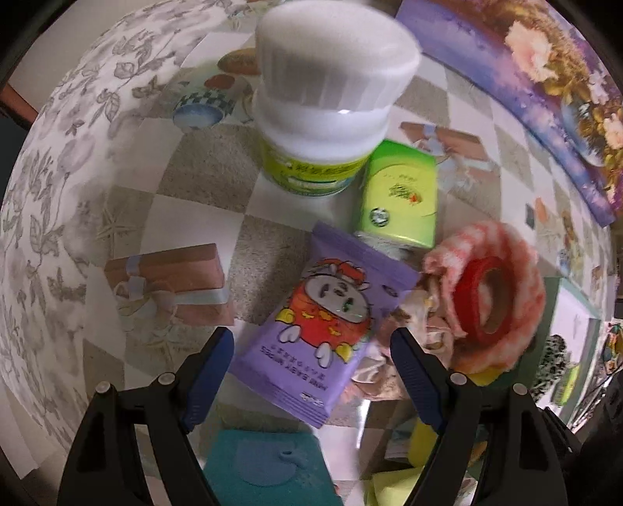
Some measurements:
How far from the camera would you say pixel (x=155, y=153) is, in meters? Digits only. 0.134
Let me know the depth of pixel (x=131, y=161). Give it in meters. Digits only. 0.131
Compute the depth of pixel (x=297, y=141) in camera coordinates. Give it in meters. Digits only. 0.078
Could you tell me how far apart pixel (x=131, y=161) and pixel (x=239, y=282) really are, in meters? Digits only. 0.131
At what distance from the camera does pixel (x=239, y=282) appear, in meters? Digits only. 0.138
